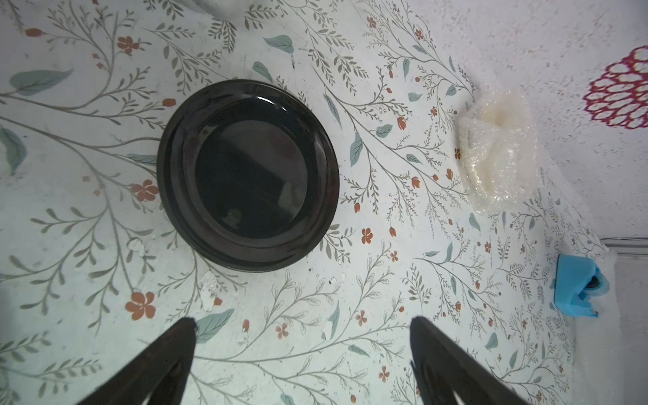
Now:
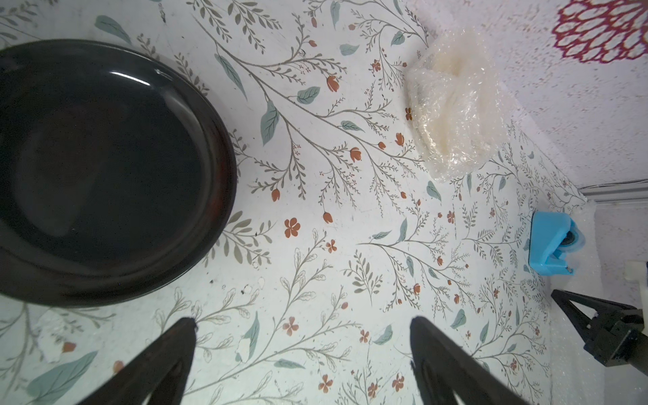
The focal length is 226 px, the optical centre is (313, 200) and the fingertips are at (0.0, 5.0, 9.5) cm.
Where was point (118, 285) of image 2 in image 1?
[255, 259]
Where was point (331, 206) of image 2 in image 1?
[395, 223]
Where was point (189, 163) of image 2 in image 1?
[305, 174]
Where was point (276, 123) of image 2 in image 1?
[360, 150]
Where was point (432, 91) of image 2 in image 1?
[483, 138]
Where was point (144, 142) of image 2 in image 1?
[281, 155]
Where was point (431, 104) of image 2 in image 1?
[479, 148]
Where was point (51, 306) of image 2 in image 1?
[214, 265]
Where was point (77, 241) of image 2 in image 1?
[233, 221]
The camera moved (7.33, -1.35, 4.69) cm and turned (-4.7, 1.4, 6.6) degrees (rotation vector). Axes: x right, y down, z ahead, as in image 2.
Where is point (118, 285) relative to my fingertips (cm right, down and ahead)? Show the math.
In image 1: (255, 259)
Lens distortion: small
Without the rotation = (255, 259) rotated by (4.7, -1.4, -6.6) degrees = (256, 246)
Disparity in x = 256 - 118 = 138 px
Pixels from centre = 256 - 313 = -57 px
Depth = (focal length * move right - pixels from centre * move ahead) / disparity = (226 * 7.33 - (-57) * 4.69) / 138 = (1656.58 - (-267.33)) / 138 = 1923.91 / 138 = 13.9 cm
Right of the camera ~ -12.0 cm
Down from the camera ~ 4.9 cm
Offset = (right, down, depth) - fingertips = (-12.0, 4.9, 13.9) - (0.0, 5.0, 9.5) = (-12.0, -0.1, 4.4) cm
Would the fingertips close on that exact spot? no
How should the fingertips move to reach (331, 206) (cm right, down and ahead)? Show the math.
In image 1: (395, 223)
Lens distortion: small
Without the rotation = (395, 223) rotated by (4.7, -1.4, -6.6) degrees = (390, 195)
Disparity in x = 390 - 331 = 59 px
Pixels from centre = 390 - 313 = 77 px
Depth = (focal length * move right - pixels from centre * move ahead) / disparity = (226 * 7.33 - 77 * 4.69) / 59 = (1656.58 - 361.13) / 59 = 1295.45 / 59 = 22.0 cm
Right of the camera = (x - centre x) * depth / focal length = (331 - 313) * 22.0 / 226 = 1.8 cm
Down from the camera = (y - centre y) * depth / focal length = (206 - 200) * 22.0 / 226 = 0.6 cm
Offset = (right, down, depth) - fingertips = (1.8, 0.6, 22.0) - (0.0, 5.0, 9.5) = (1.8, -4.4, 12.5) cm
Would the fingertips close on that exact spot? no
